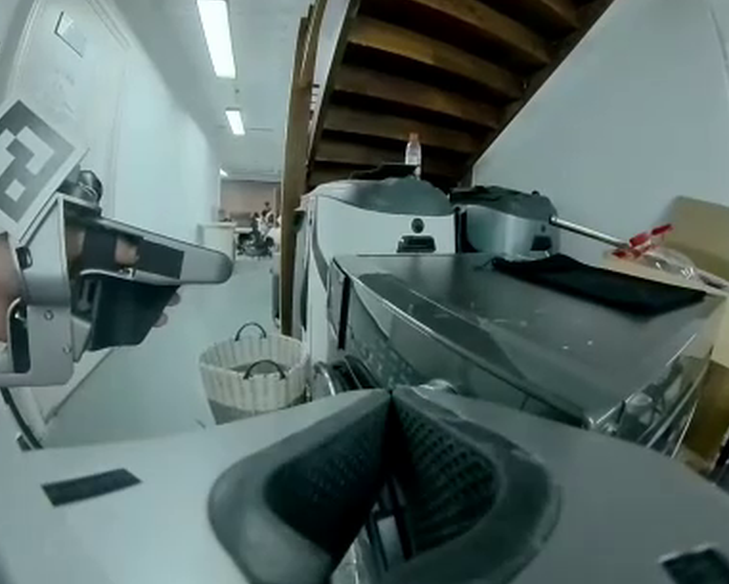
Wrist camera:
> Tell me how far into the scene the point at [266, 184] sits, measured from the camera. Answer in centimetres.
The point at [266, 184] sits about 441.3 centimetres away.
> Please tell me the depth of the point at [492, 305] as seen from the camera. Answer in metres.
Looks like 0.321 metres.
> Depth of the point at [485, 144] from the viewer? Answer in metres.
1.783 metres, roughly.
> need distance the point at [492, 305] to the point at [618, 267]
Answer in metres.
It comes to 0.661 metres.
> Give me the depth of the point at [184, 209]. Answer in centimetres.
327.4 centimetres, roughly.
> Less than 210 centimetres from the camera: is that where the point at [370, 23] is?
yep
